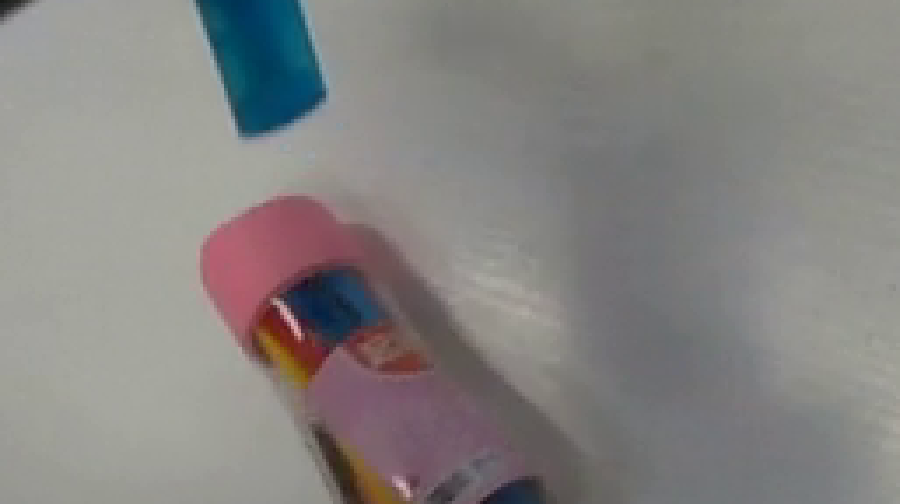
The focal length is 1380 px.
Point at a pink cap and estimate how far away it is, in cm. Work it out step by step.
Position in the image: (281, 243)
Endpoints: (212, 296), (332, 216)
Size in pixels = sqrt((332 - 212)^2 + (296 - 216)^2) = 144 px
Actual size: about 4.1 cm
Distance = focal length * actual size / size in pixels = 1380 * 4.1 / 144 = 39.3 cm
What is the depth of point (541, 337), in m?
0.366
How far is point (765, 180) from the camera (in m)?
0.343
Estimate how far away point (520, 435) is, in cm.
36.5
